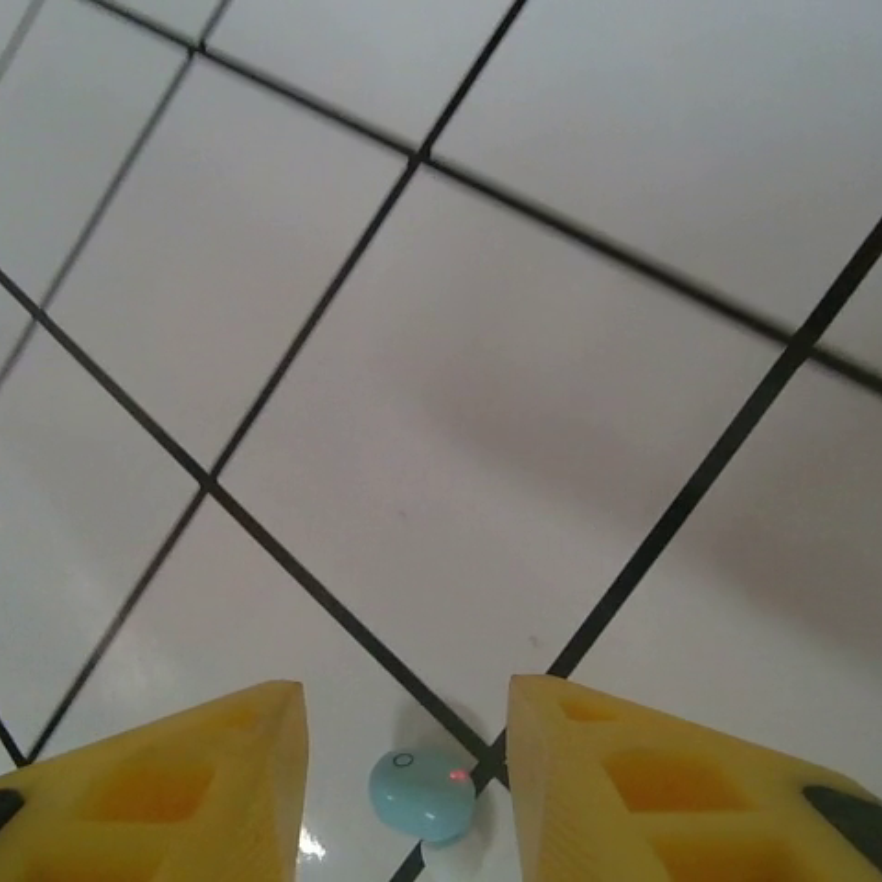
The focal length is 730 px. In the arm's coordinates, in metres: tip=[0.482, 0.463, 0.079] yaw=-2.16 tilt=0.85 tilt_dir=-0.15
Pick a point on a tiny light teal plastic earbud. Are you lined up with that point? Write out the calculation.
Tiny light teal plastic earbud: at (421, 791)
Going straight down, the gripper lands at: (536, 694)
Offset right in the image ≈ -0.021 m
Offset up in the image ≈ -0.017 m
Image right, in the arm's axes = (cos(yaw), sin(yaw)) = (cos(-2.16), sin(-2.16)) = (-0.556, -0.831)
Image up, in the arm's axes = (-sin(yaw), cos(yaw)) = (0.831, -0.556)
Move = offset right × image right + offset up × image up = -0.021 × (-0.556, -0.831) + (-0.017) × (0.831, -0.556) = (-0.002, 0.027) m
New position = tip + move = (0.482, 0.463) + (-0.002, 0.027) = (0.480, 0.490) m
Distance to move = √((-0.002)² + 0.027²) = 0.027 m
Lined up (within 0.02 m)? 0.027 ≥ 0.02, so no
